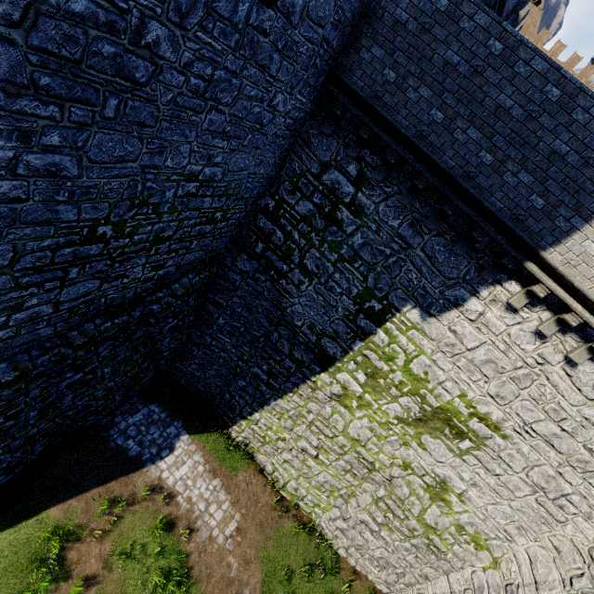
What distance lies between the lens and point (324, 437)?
12.0 meters

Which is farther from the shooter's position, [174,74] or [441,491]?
[441,491]

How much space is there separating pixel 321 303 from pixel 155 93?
7.53 metres

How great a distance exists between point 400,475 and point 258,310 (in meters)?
8.40

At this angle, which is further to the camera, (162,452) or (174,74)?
(162,452)

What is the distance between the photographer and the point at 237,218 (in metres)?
10.1

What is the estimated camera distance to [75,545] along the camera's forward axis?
29.3 ft

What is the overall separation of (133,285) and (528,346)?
11.1 metres

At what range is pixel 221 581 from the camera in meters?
10.1

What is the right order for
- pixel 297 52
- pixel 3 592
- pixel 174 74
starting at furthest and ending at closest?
pixel 3 592
pixel 297 52
pixel 174 74

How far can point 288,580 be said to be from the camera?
11211mm

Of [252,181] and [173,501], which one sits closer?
[252,181]

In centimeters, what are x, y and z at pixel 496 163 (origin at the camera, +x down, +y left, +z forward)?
(-305, -456, 680)

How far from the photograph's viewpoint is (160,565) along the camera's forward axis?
958cm

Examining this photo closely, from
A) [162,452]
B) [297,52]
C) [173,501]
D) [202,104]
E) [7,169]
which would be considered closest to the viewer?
[7,169]

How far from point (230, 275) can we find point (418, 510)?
37.4ft

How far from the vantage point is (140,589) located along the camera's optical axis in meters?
9.11

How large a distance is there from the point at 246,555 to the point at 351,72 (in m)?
15.9

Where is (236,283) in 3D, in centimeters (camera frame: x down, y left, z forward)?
(-52, 234, 1145)

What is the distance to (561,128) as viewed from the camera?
615cm

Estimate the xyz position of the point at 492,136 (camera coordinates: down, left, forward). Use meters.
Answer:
(-3.60, -4.39, 6.68)

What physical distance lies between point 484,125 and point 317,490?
14021mm

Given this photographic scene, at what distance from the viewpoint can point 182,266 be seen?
977cm
